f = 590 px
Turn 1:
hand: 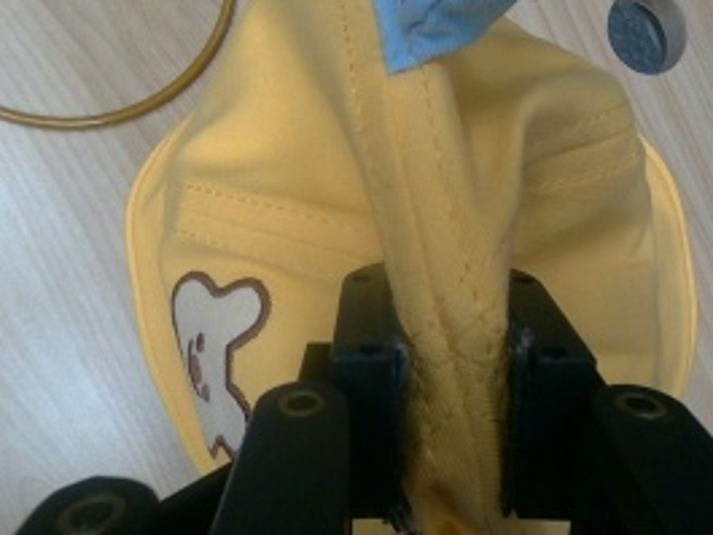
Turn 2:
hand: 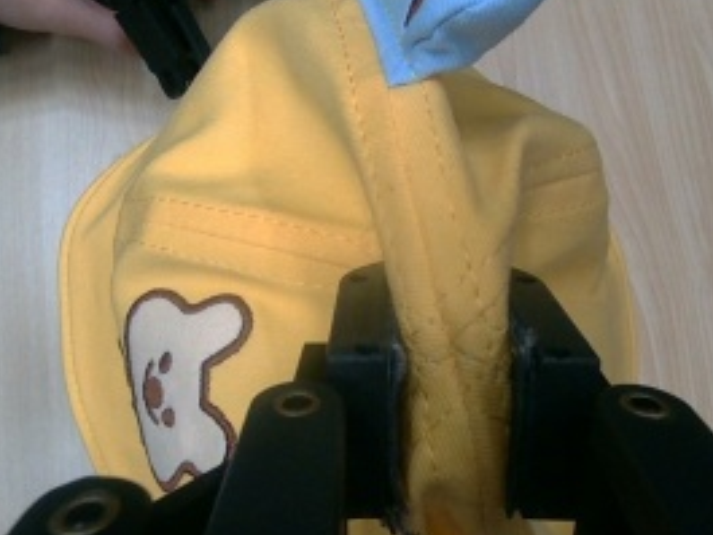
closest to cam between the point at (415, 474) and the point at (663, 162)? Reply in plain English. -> The closer one is the point at (415, 474).
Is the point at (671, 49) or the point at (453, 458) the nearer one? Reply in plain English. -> The point at (453, 458), by the look of it.
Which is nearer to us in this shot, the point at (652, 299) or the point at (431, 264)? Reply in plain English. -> The point at (431, 264).
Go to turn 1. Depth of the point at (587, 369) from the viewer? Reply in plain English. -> Depth: 8 centimeters.
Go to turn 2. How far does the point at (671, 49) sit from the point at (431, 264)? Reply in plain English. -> Around 48 centimeters, point to point.
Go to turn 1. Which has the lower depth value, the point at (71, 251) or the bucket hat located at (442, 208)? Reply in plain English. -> The closer one is the bucket hat located at (442, 208).
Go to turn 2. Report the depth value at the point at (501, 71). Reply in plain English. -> 44 centimeters from the camera.
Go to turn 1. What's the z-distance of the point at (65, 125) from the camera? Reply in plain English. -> The camera is 28 centimeters from the point at (65, 125).
